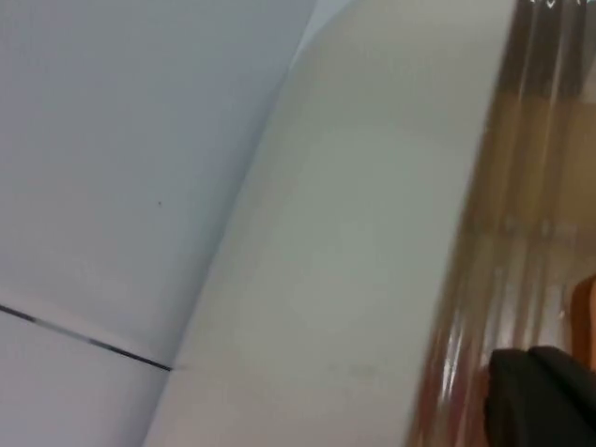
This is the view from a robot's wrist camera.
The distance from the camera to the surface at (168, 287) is 490 mm.
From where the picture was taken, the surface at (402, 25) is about 503 mm away.
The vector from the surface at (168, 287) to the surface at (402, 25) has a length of 302 mm.
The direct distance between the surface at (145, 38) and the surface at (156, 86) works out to 35 mm.
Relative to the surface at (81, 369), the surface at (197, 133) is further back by 65 mm.
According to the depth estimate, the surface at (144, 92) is 422 mm from the camera.
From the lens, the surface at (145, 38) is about 413 mm away.
